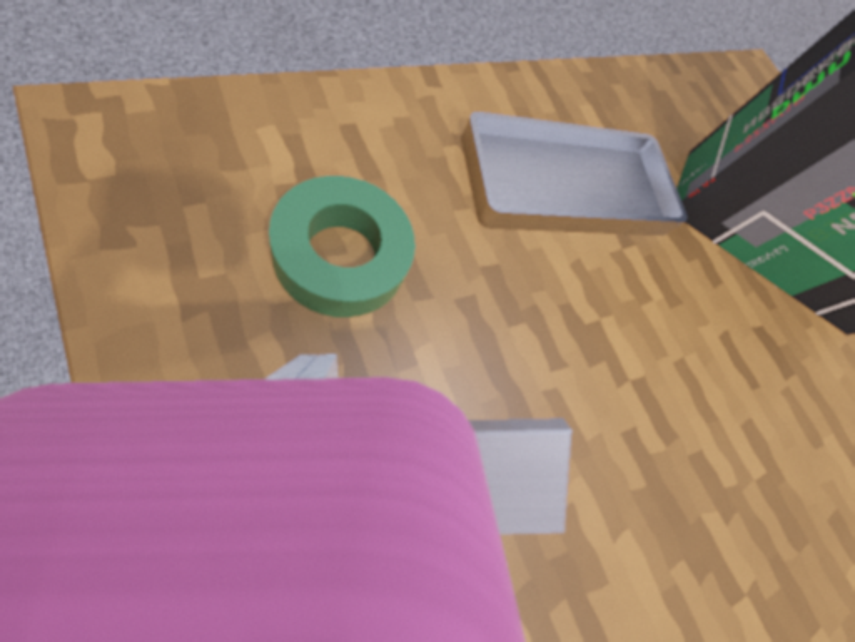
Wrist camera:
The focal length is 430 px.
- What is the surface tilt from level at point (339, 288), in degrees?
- approx. 0°
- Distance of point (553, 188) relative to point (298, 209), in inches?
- approx. 6.0 inches
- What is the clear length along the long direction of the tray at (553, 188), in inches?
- approx. 5.0 inches
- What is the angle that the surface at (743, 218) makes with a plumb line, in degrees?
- approx. 0°
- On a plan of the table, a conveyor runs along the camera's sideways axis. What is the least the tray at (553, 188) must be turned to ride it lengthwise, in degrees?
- approx. 8°
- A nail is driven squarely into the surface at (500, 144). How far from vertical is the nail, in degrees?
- approx. 1°
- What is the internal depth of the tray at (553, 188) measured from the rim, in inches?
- approx. 0.5 inches
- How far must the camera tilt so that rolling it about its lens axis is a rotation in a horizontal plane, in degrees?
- approx. 27°
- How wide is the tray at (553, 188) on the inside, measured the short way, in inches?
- approx. 2.4 inches
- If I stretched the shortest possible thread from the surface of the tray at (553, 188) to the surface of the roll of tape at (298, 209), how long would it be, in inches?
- approx. 1.9 inches
